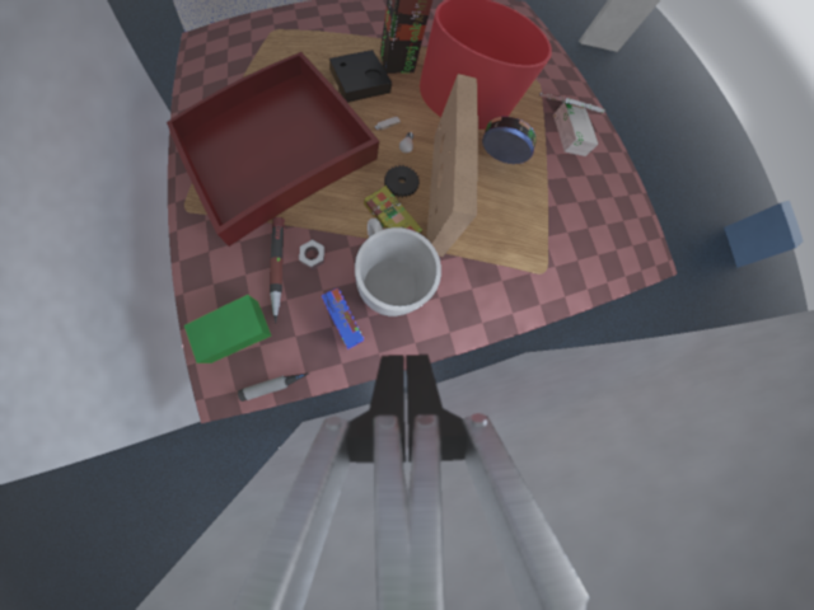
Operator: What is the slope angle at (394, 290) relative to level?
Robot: around 0 degrees
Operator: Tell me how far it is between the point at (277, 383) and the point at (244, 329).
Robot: around 80 millimetres
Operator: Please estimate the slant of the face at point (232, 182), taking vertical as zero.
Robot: around 90 degrees
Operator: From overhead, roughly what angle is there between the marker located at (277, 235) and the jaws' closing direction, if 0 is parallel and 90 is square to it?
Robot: around 88 degrees
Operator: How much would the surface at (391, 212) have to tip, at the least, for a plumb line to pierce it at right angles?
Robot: around 0 degrees
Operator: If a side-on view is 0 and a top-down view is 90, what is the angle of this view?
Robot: around 77 degrees
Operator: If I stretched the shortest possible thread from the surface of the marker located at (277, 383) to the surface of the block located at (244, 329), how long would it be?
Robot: around 49 millimetres
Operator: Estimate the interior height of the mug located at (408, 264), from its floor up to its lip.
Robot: around 88 millimetres
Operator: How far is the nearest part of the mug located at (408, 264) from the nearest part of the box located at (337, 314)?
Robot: around 21 millimetres
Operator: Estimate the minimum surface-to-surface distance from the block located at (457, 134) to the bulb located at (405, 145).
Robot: around 34 millimetres
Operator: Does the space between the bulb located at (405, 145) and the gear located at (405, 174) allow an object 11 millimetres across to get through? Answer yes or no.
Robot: yes
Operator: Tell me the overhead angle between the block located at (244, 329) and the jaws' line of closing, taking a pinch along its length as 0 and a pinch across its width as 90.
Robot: around 24 degrees
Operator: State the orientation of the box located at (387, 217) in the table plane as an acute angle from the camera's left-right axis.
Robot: around 51 degrees
